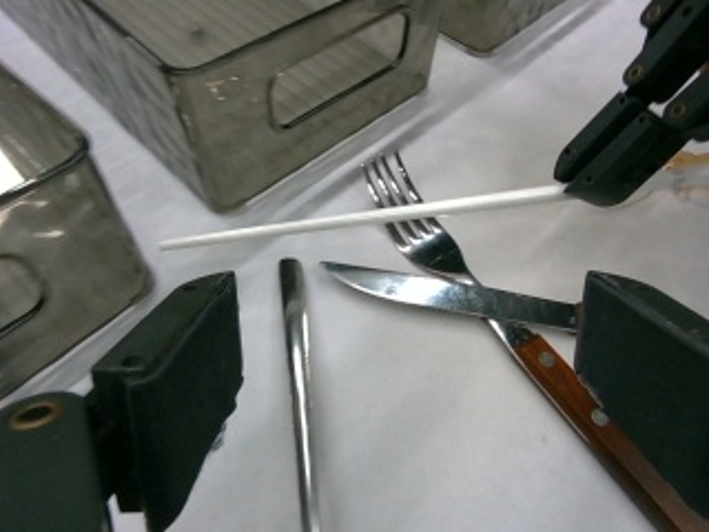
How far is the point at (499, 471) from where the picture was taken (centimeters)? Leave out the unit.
16.7
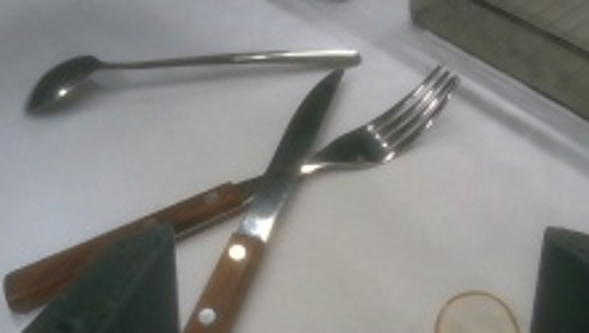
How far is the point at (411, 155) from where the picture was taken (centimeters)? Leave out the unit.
24.7
